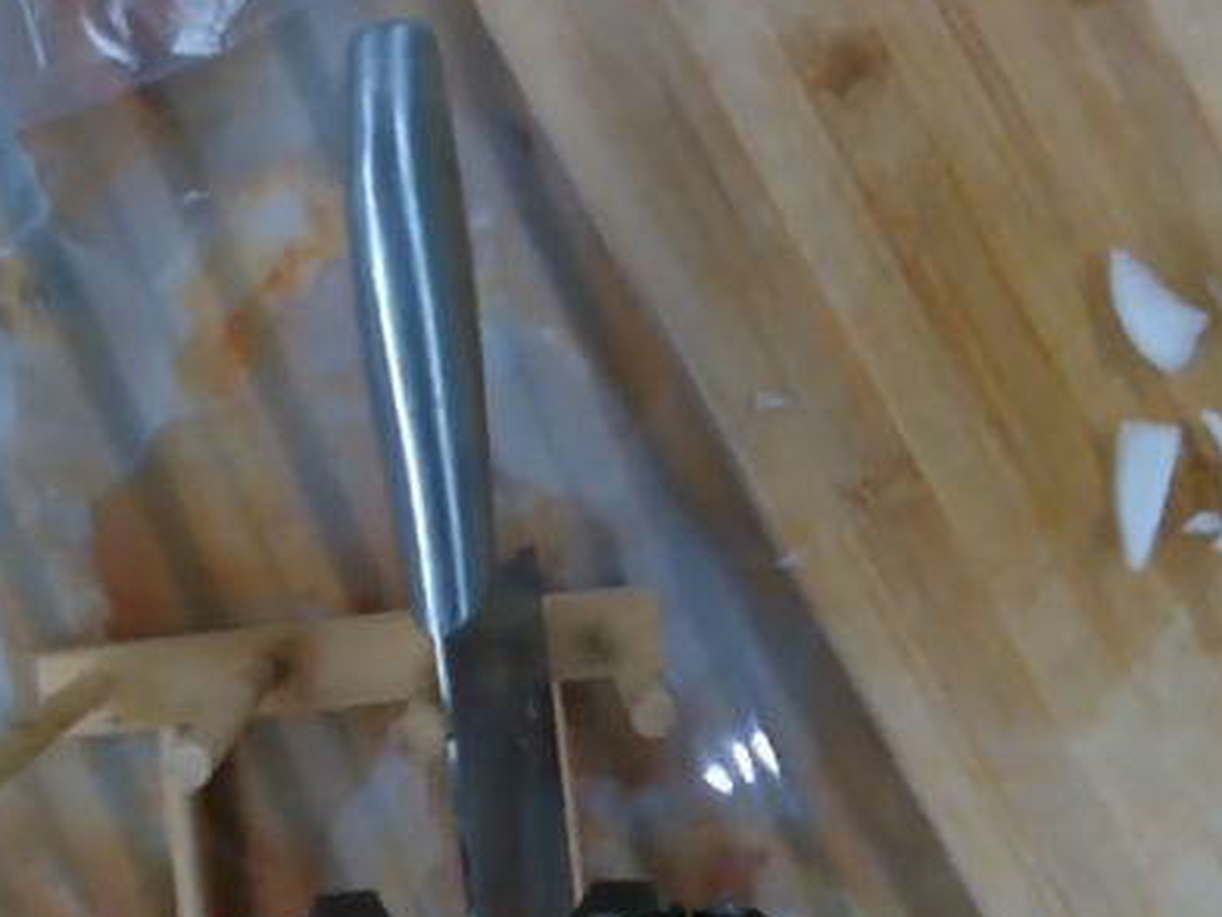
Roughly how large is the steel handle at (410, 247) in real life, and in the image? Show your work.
Actual span ~ 11.6 cm
Opposite edges: (383, 29), (457, 624)
Span in pixels = sqrt((457 - 383)**2 + (624 - 29)**2) = 600 px
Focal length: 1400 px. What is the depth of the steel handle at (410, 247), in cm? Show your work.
Distance from the camera = focal length * actual span / span in pixels = 1400 * 11.6 / 600 = 27.1 cm
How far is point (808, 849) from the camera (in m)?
0.37
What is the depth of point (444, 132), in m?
0.28
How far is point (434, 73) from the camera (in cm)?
27.7
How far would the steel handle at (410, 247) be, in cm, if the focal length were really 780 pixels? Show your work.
Distance from the camera = focal length * actual span / span in pixels = 780 * 11.6 / 600 = 15.1 cm
